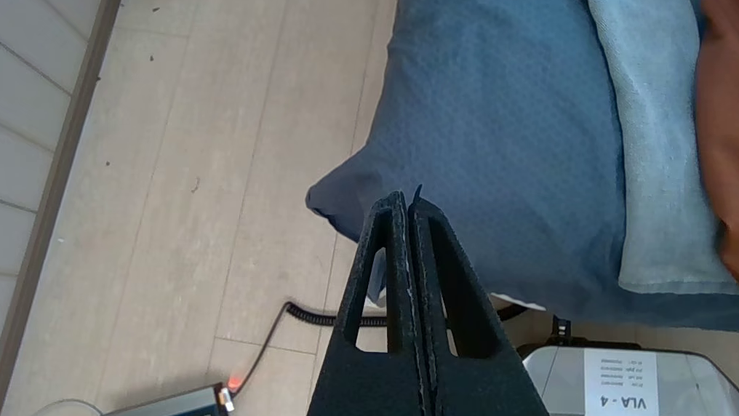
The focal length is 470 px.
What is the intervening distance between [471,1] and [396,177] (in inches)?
6.37

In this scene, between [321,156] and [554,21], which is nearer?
[554,21]

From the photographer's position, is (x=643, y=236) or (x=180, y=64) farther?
(x=180, y=64)

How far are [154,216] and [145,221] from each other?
0.023 metres

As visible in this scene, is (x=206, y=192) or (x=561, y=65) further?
(x=206, y=192)

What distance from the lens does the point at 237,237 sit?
1.014m

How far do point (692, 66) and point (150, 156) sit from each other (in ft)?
3.335

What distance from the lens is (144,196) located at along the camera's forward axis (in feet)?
3.398

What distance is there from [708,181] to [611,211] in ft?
0.234

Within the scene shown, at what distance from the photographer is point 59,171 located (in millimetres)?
1031

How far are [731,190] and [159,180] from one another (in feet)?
3.329

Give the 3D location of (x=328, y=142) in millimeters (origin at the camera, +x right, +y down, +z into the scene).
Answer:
(-95, -147, 1068)

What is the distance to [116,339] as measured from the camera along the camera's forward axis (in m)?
0.962

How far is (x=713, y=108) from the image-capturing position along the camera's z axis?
0.361m

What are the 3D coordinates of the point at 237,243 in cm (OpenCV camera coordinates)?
(-28.7, 7.6, 101.0)

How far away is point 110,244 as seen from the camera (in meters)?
1.011

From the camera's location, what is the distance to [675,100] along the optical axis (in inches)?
14.45

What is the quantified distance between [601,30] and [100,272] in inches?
40.35

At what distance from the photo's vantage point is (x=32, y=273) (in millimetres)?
995

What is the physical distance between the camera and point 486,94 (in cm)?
39.2

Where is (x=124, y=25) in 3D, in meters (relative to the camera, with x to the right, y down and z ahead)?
(-0.599, -0.445, 1.145)
